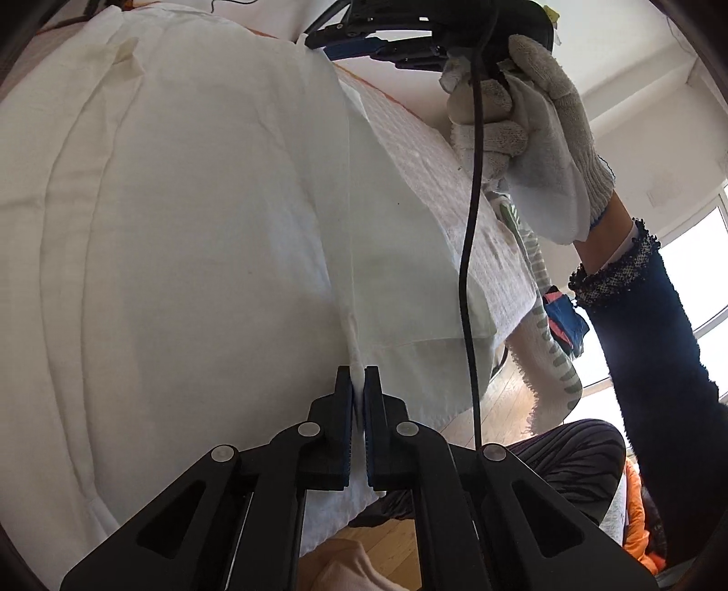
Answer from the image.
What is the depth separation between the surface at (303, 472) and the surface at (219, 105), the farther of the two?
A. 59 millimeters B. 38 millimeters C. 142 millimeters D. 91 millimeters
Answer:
D. 91 millimeters
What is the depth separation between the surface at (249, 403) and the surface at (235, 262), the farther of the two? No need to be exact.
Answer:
21 millimeters
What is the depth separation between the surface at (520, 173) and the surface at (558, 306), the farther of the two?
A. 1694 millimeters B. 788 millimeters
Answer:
B. 788 millimeters
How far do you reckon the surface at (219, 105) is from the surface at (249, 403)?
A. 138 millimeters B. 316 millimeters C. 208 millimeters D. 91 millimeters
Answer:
C. 208 millimeters
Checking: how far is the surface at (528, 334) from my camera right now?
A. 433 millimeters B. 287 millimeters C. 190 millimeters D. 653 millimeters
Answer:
D. 653 millimeters
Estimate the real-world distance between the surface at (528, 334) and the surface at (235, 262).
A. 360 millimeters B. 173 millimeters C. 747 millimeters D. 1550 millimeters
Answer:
C. 747 millimeters
